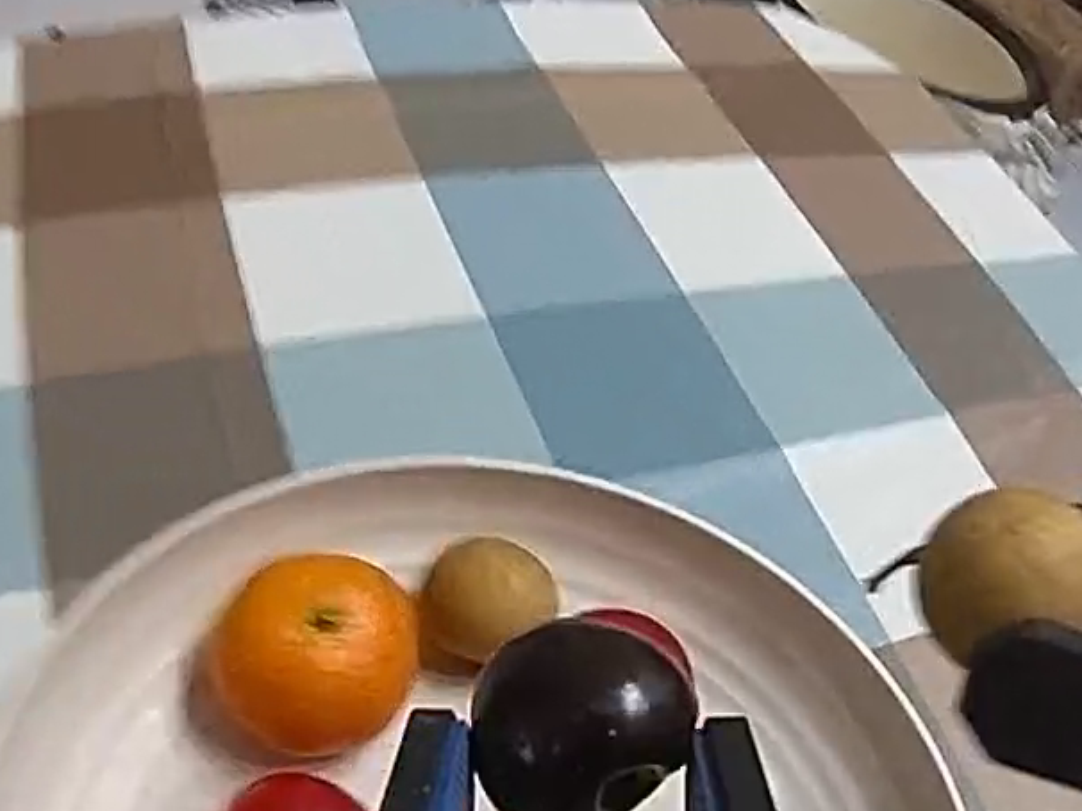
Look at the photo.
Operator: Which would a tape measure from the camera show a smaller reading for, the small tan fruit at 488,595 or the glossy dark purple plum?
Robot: the glossy dark purple plum
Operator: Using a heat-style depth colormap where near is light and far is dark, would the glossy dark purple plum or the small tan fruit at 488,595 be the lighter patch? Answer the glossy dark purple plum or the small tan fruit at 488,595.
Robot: the glossy dark purple plum
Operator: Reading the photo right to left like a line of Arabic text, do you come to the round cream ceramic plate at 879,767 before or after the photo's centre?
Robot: before
